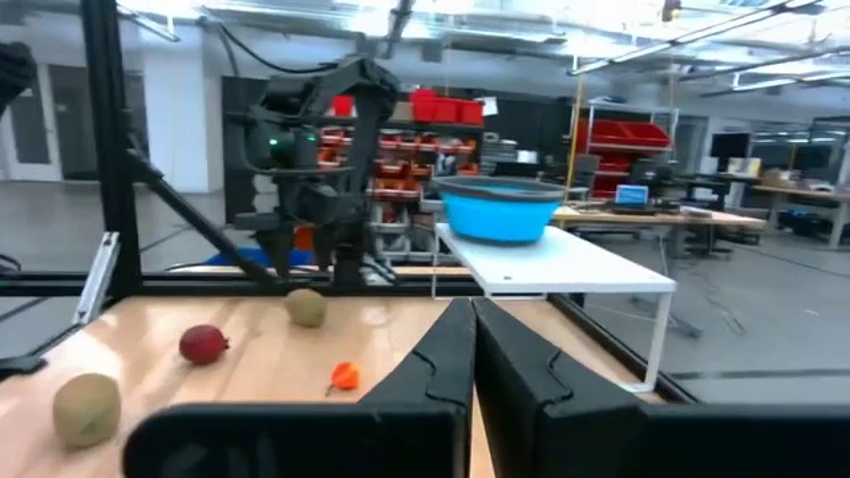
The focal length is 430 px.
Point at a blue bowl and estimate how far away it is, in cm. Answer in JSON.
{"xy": [500, 207], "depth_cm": 55.6}
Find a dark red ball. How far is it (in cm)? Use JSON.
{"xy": [205, 344], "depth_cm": 50.0}
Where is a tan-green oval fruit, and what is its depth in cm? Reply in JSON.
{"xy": [86, 398], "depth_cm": 36.7}
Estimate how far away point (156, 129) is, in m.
4.678
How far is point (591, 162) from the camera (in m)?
3.784
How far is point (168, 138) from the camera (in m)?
4.721
